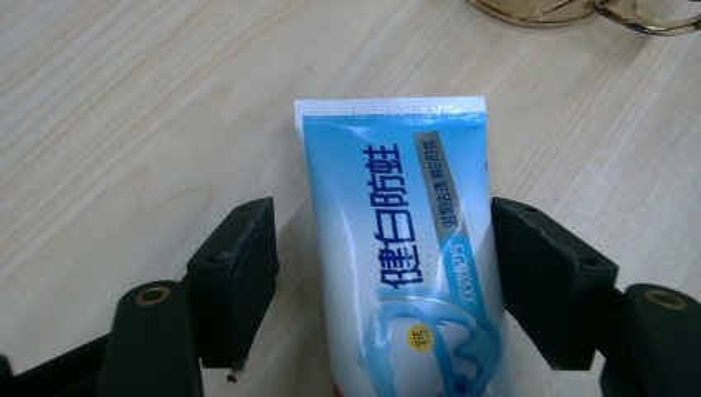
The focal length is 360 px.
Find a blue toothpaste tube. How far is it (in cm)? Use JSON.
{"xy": [395, 151], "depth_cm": 10.0}
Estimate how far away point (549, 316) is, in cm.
7.0
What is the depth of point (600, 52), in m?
0.126
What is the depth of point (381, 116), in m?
0.107
